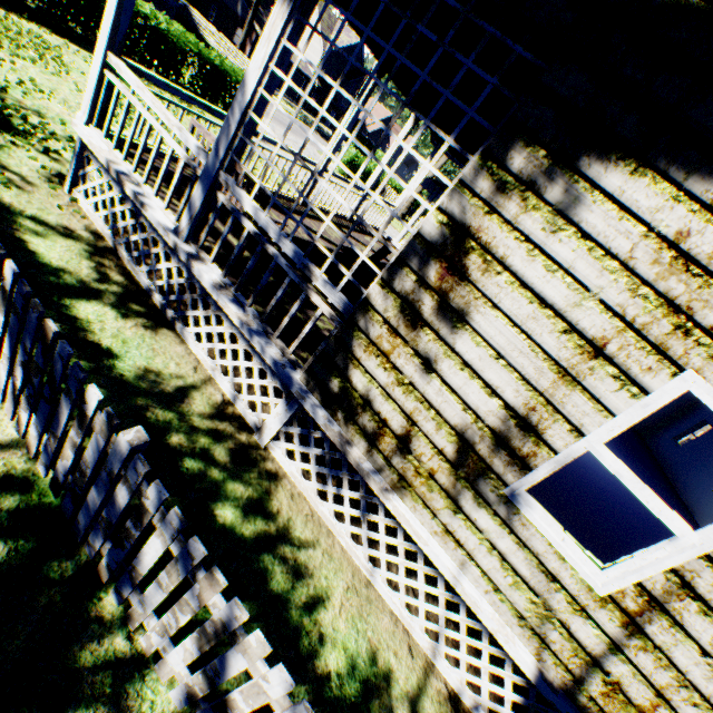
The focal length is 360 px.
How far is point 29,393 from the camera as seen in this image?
2645mm

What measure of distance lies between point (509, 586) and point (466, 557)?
411mm

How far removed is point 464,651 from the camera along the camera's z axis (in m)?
3.61

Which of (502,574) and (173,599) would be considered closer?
(173,599)

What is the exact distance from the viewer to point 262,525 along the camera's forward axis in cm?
367

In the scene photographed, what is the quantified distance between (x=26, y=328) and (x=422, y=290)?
2.98 metres

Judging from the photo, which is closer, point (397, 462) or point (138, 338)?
point (397, 462)

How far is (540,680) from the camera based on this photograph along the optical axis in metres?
3.06

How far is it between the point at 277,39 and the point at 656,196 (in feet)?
11.5

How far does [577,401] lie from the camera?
106 inches

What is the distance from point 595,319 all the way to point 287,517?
3471 mm

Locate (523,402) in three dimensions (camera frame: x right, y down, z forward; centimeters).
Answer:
(134, 37, 287)

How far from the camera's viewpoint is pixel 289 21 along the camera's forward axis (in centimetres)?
334

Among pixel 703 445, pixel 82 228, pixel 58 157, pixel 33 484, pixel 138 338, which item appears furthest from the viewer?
pixel 703 445

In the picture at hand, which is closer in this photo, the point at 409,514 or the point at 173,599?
the point at 173,599

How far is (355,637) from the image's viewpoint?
3453 mm

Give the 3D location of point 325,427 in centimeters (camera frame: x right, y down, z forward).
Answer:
(-32, 74, 371)

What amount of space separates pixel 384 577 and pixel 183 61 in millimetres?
17750

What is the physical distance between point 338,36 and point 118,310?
12.7 ft

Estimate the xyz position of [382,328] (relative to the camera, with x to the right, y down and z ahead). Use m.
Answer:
(0.25, -0.27, 3.35)

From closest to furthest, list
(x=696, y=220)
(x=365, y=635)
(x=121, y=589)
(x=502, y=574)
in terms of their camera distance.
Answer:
(x=696, y=220), (x=121, y=589), (x=502, y=574), (x=365, y=635)

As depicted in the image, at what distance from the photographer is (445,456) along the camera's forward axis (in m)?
3.26

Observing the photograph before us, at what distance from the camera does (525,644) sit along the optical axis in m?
3.19
